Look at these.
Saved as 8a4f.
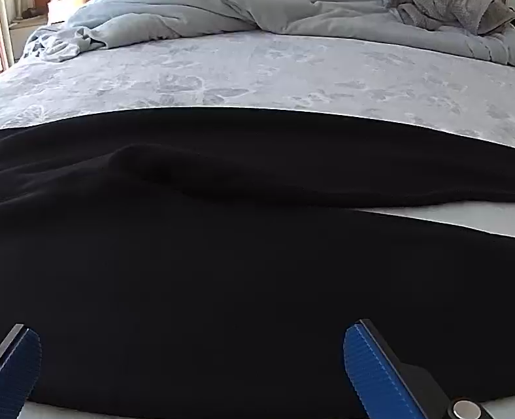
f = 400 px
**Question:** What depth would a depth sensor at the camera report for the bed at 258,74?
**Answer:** 73.4 cm

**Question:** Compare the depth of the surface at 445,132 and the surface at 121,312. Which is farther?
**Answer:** The surface at 445,132

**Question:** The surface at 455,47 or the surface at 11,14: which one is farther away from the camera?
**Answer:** The surface at 11,14

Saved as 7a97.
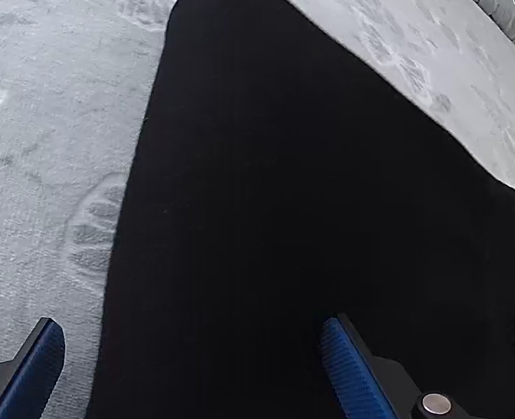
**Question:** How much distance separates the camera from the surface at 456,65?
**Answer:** 51.3 cm

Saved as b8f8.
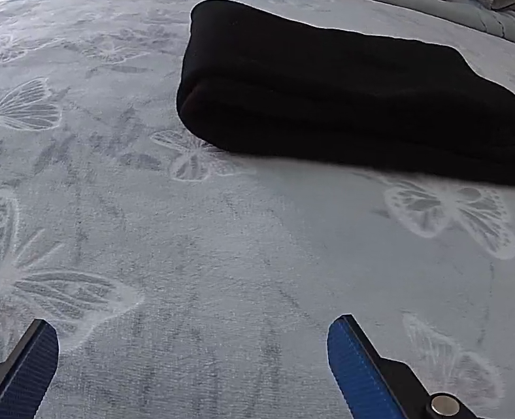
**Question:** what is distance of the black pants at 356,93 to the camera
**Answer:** 25.4 cm

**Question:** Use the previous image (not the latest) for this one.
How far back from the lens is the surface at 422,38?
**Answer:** 47.7 cm

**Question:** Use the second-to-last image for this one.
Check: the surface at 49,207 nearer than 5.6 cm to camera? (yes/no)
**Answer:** No

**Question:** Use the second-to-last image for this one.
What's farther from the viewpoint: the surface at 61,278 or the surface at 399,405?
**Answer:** The surface at 61,278

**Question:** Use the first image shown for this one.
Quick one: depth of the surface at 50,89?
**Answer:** 64.2 cm

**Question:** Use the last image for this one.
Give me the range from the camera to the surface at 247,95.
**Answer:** 23.8 cm

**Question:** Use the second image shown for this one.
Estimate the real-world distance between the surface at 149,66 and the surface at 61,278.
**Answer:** 12.0 cm

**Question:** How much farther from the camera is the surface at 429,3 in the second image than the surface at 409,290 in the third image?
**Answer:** 44.0 cm

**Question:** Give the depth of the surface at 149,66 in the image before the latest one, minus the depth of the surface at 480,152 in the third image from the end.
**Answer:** -28.8 cm

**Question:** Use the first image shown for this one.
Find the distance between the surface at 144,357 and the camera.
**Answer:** 22.1 cm

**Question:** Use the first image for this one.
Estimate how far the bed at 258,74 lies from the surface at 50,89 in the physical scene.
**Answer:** 38.5 cm

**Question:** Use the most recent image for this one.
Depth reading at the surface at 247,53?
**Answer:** 26.0 cm

